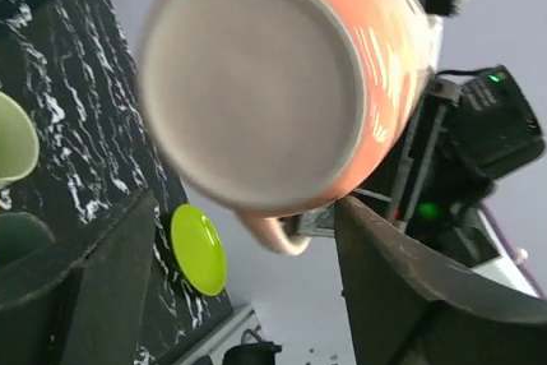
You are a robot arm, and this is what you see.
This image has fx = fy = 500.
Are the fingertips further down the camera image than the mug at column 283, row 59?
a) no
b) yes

b

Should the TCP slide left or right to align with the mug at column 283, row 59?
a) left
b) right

b

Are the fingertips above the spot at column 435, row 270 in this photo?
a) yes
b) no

a

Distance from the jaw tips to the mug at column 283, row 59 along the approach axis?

2.2 cm

